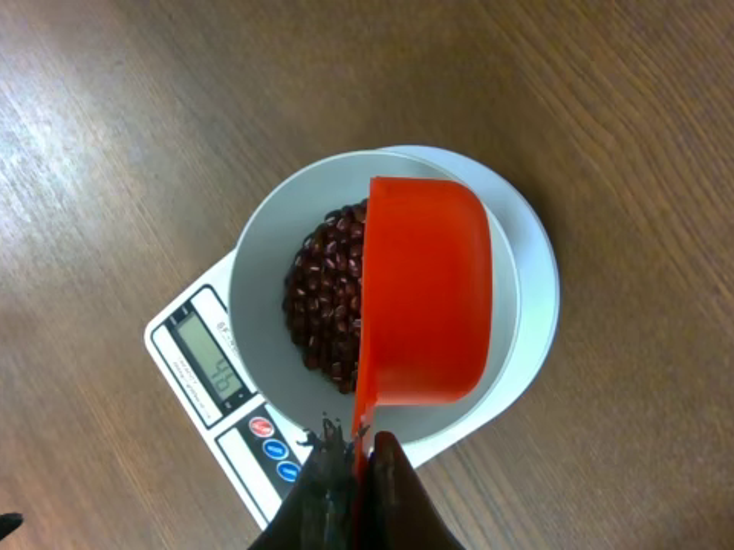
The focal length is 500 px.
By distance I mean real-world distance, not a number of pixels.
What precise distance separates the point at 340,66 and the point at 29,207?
233mm

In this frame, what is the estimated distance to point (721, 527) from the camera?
0.817 feet

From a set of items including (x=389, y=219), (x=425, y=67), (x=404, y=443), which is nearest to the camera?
(x=389, y=219)

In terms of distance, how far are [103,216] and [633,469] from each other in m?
0.350

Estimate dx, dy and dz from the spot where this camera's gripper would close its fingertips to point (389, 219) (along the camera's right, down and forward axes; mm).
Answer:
(5, -46, 9)

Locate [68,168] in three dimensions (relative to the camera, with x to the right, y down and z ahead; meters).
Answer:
(-0.201, -0.072, 0.331)

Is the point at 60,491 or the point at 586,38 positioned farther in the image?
the point at 60,491

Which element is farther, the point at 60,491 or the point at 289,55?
the point at 60,491

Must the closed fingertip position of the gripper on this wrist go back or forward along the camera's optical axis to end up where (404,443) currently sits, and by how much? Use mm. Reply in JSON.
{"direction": "forward", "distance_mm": 103}

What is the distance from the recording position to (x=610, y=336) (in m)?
0.261

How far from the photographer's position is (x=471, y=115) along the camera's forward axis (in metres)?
0.277

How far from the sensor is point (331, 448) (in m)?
0.083

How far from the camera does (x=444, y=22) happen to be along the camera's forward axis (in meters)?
0.281

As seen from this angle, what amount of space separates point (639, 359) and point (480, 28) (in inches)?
7.86

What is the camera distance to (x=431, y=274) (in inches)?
3.93

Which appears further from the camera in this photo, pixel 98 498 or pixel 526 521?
pixel 98 498

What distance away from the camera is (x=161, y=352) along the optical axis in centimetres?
29.6

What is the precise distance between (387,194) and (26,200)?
1.090 ft

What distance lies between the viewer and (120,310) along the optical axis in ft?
1.054

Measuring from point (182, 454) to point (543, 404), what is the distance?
0.220 m

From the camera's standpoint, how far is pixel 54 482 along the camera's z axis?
0.330 m

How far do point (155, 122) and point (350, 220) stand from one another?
16.7 centimetres

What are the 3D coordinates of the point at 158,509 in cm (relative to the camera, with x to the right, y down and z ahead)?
(-13.3, 14.9, 31.3)

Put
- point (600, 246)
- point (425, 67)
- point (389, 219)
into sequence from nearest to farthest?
point (389, 219) → point (600, 246) → point (425, 67)

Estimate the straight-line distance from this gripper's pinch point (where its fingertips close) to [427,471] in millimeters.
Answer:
202

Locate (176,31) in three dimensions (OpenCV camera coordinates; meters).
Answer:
(-0.122, -0.157, 0.316)

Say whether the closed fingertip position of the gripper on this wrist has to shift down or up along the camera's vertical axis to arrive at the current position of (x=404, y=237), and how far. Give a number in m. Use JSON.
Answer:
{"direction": "up", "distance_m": 0.042}
